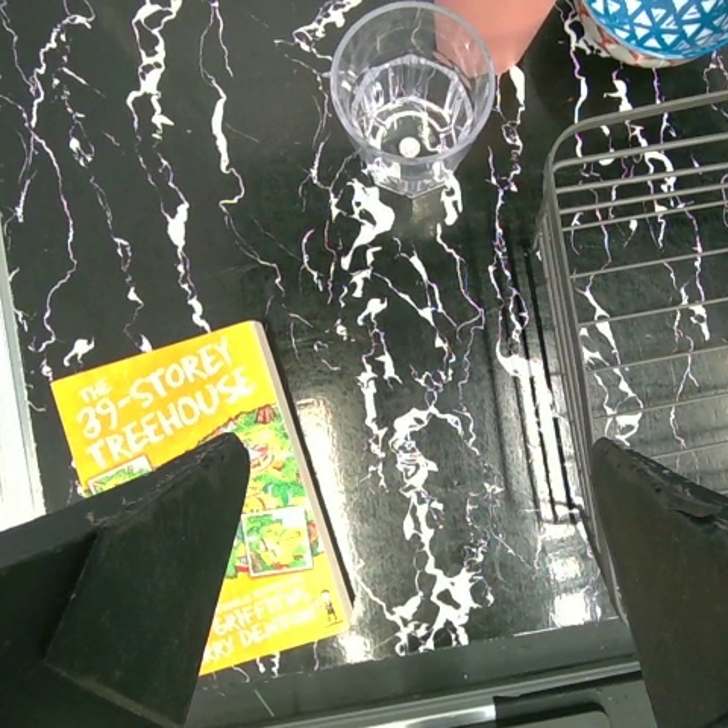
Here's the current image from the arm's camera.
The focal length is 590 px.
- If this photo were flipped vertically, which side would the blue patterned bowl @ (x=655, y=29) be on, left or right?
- right
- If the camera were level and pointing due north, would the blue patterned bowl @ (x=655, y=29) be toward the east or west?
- east
